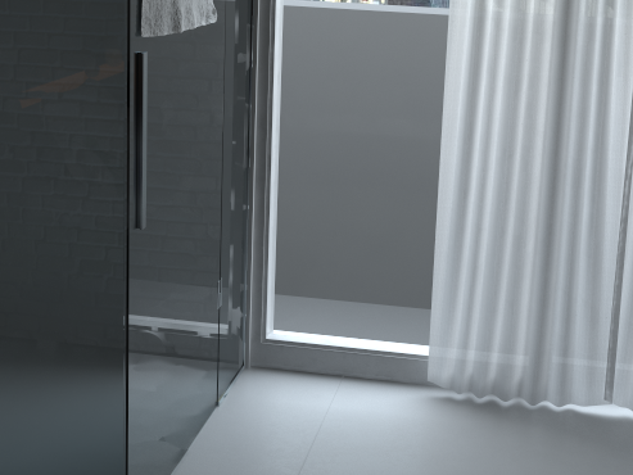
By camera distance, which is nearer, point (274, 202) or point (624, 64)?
point (624, 64)

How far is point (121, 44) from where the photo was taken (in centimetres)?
268

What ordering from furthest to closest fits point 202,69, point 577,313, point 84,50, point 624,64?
1. point 577,313
2. point 624,64
3. point 202,69
4. point 84,50

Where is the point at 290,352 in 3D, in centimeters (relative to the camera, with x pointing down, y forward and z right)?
(41, 412, -9)

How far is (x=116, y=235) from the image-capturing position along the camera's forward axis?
9.23 feet

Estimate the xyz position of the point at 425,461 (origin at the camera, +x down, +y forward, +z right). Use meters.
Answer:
(0.68, 3.51, 0.33)

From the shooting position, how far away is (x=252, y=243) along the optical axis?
4.02 meters

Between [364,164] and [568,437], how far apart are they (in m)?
1.13

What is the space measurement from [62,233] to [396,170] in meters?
1.43

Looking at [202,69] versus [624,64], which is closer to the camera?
[202,69]

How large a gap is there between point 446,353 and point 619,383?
1.93ft

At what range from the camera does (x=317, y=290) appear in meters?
4.10

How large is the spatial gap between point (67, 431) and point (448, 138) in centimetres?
155

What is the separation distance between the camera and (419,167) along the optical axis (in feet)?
12.8

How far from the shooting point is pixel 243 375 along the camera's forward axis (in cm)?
409

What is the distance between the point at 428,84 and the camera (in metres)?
3.82

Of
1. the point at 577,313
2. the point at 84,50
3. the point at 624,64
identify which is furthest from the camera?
the point at 577,313

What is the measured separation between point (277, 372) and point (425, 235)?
73 cm

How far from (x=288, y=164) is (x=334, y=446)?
1.00 m

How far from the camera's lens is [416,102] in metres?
3.84

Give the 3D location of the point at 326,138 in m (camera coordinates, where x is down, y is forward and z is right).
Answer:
(-0.35, 3.94, 0.04)

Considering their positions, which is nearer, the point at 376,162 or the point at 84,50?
the point at 84,50

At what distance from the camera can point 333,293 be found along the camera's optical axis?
409 centimetres
